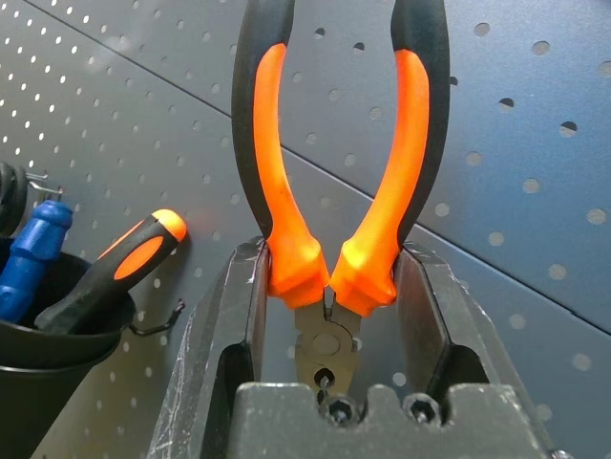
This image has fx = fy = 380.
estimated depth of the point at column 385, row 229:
10.3 cm
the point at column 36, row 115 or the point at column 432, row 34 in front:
The point at column 432, row 34
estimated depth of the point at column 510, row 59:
16.1 cm
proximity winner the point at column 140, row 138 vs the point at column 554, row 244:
The point at column 554, row 244
